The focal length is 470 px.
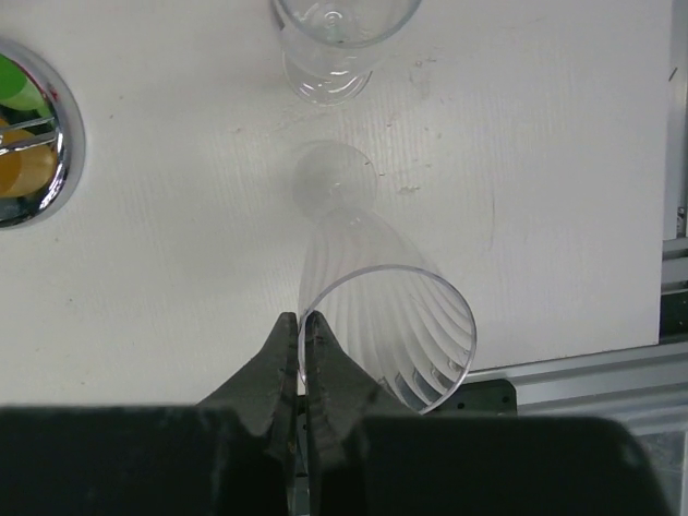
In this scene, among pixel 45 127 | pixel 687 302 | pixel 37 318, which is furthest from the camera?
pixel 687 302

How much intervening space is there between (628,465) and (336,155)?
13.77 inches

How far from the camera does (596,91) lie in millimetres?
368

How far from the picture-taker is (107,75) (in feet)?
1.124

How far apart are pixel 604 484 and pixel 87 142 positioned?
1.323 ft

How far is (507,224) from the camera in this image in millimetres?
391

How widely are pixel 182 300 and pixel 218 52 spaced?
7.87 inches

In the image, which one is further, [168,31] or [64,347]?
[64,347]

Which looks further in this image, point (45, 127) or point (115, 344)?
point (115, 344)

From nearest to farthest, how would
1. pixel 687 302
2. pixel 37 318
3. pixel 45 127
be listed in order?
pixel 45 127 → pixel 37 318 → pixel 687 302

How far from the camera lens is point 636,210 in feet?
1.296

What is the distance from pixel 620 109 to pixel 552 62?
0.215 feet

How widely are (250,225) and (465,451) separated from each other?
35.9cm

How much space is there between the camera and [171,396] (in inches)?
16.33

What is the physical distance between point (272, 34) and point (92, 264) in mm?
235

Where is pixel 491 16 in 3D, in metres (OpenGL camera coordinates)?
(0.106, 0.175, -0.350)

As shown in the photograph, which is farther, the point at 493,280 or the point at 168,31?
the point at 493,280

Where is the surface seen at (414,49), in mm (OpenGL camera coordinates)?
(51, 153, -352)

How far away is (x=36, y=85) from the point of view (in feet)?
1.068

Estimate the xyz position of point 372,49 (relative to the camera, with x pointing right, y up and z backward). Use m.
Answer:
(0.009, 0.070, -0.160)

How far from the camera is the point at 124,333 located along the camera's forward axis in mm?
396

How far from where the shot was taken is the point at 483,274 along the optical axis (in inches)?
15.83

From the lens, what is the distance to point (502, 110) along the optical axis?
0.368 metres
